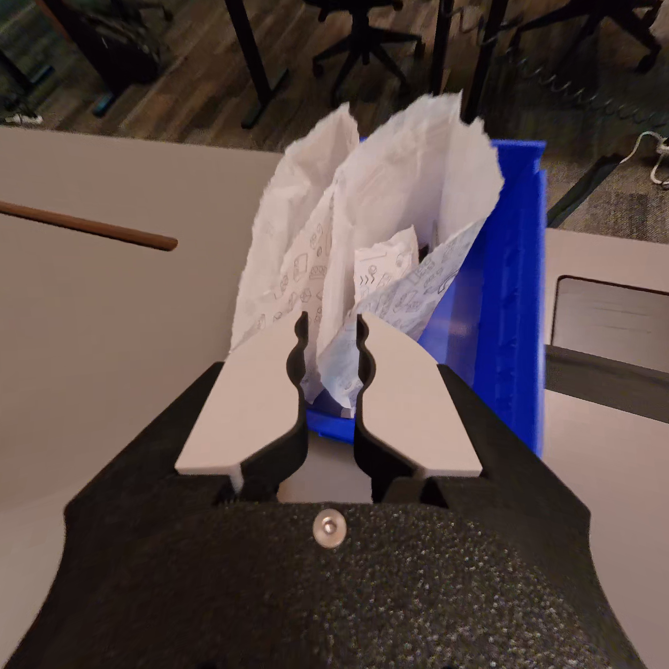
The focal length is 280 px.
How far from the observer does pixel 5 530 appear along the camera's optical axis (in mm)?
251

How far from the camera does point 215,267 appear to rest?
12.63 inches

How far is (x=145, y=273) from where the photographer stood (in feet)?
1.09

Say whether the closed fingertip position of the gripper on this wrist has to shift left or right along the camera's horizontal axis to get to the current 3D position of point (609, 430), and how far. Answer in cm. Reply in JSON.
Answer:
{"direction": "right", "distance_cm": 24.8}

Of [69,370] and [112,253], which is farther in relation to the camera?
[112,253]

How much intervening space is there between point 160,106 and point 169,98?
9.8 centimetres

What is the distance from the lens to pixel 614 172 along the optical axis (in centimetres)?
118.3

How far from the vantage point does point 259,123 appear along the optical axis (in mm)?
1717

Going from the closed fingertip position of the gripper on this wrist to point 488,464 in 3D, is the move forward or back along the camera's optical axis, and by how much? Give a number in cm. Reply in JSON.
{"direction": "back", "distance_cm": 8.0}

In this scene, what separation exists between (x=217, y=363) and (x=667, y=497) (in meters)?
0.36

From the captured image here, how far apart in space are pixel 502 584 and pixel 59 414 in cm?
39.4

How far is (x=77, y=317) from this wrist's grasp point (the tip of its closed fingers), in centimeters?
35.5

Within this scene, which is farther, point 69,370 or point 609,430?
point 69,370

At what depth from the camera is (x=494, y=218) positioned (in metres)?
0.32

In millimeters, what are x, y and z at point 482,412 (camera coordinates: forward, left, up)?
(77, -41, -21)

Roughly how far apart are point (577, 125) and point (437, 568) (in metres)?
1.97

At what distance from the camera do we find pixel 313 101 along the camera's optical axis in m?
1.71

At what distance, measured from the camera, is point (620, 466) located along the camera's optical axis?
0.24 metres

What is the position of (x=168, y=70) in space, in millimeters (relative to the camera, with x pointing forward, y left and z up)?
(2151, 1270, 2023)

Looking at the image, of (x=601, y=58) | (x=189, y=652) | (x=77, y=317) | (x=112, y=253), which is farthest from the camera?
(x=601, y=58)

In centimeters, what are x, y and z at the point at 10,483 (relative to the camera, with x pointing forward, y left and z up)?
(26.7, 30.8, -14.1)

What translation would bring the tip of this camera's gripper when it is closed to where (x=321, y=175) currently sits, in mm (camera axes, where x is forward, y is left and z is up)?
(62, 9, 108)

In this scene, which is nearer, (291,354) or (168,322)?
(291,354)

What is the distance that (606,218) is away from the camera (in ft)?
3.65

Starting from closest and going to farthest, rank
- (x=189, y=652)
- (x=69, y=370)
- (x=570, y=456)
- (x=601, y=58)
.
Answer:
(x=189, y=652) → (x=570, y=456) → (x=69, y=370) → (x=601, y=58)

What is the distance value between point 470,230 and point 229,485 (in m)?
0.17

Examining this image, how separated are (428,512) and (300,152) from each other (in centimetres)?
23.4
